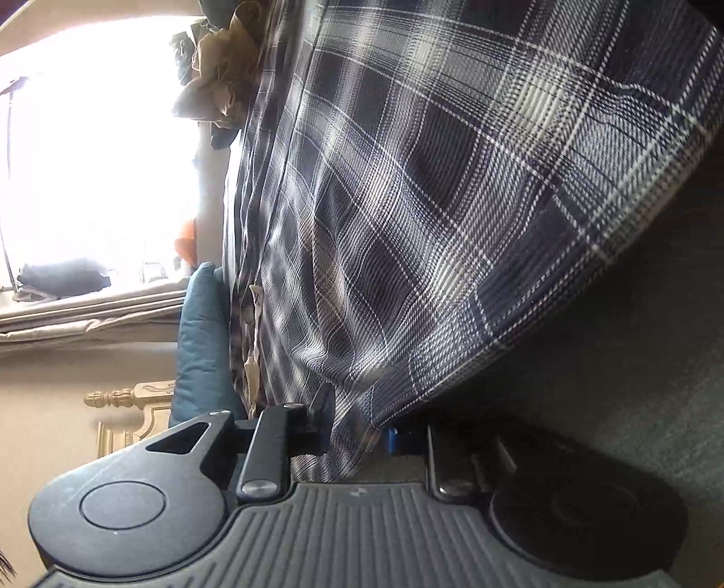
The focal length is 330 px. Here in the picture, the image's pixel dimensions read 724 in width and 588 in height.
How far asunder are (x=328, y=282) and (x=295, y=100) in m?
0.15

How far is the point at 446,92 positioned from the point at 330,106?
0.317 feet

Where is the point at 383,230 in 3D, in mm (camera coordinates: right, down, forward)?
(10, -32, 133)

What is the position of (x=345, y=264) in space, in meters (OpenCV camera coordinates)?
(-0.006, -0.021, 0.160)

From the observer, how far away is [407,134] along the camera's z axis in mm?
111

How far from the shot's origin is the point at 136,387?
1.28 m

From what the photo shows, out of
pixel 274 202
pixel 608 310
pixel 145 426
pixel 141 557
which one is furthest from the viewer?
pixel 145 426

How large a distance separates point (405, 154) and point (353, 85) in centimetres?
6.2

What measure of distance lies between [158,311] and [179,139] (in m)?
1.05

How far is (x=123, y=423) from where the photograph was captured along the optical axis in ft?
3.88

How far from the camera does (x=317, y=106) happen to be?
17.7cm

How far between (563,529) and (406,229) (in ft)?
0.35

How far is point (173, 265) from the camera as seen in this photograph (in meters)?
1.78

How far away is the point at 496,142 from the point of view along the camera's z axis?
0.08m

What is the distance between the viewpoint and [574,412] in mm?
71

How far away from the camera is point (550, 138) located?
63mm

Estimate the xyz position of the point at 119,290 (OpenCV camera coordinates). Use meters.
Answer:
(-1.274, -0.099, 1.456)

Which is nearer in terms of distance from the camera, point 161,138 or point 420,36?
point 420,36

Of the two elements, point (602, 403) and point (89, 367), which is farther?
point (89, 367)

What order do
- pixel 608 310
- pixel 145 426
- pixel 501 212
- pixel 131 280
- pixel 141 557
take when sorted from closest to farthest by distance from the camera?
pixel 141 557 → pixel 608 310 → pixel 501 212 → pixel 145 426 → pixel 131 280

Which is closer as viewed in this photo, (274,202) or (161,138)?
(274,202)

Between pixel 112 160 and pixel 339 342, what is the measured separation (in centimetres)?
223.6

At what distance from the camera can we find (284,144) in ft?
0.80
